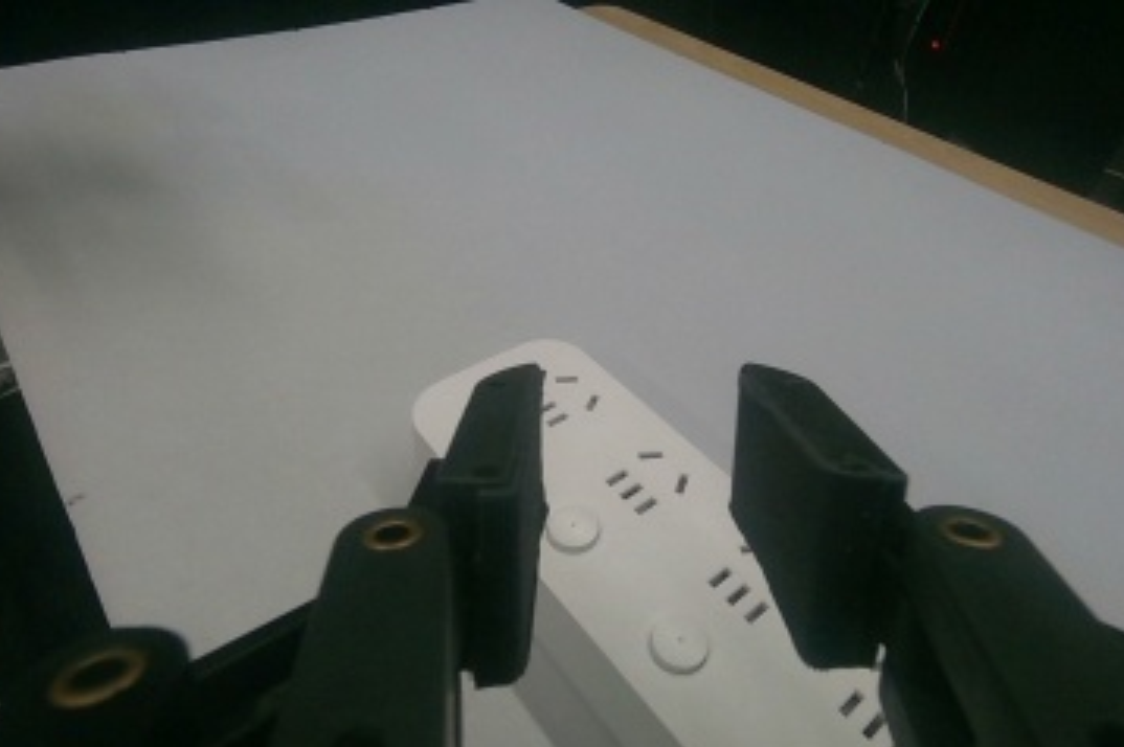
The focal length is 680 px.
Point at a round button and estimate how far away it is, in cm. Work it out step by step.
Position in the image: (682, 648)
Edge pixels: (651, 646), (707, 646)
Size in pixels = 707 - 651 = 56 px
Actual size ≈ 1.4 cm
Depth = focal length × actual size / size in pixels = 680 × 1.4 / 56 = 17.0 cm
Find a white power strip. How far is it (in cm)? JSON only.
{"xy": [654, 604], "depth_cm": 17.6}
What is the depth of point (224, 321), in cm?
29.0
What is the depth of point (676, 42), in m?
0.603
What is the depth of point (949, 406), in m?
0.284
